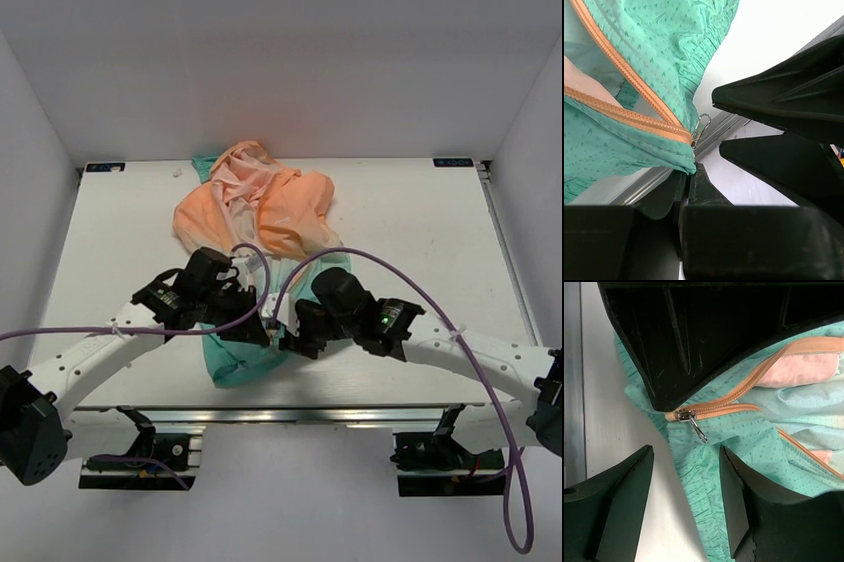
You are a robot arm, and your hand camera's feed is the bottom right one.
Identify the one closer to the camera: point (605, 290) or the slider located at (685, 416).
Point (605, 290).
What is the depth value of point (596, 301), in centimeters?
25.7 cm.
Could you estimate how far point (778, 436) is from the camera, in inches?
8.4 in.
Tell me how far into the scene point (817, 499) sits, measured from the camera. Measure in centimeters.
3.9 cm.
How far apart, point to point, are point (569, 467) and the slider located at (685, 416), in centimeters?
17.8 cm.
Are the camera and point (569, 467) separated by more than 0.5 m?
No.
